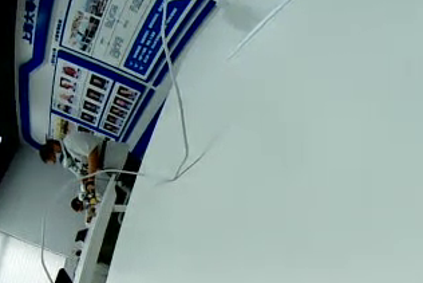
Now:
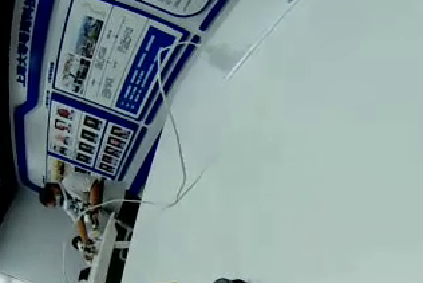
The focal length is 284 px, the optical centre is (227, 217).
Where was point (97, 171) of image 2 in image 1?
[100, 130]
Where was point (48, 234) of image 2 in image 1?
[48, 190]
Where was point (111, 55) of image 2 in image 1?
[122, 14]
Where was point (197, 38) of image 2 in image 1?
[213, 3]
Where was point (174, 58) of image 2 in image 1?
[187, 22]
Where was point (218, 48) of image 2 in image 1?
[239, 8]
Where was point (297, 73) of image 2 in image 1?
[343, 41]
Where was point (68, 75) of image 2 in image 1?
[76, 33]
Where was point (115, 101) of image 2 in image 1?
[124, 61]
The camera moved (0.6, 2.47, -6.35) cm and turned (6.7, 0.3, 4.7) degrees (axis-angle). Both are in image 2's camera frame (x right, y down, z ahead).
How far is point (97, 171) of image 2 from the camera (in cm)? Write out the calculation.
In image 1: (100, 130)
Lens distortion: too large to triangulate
Estimated depth ≈ 347.7 cm
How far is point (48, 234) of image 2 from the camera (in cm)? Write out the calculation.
In image 1: (48, 190)
Lens distortion: too large to triangulate
Estimated depth ≈ 391.4 cm
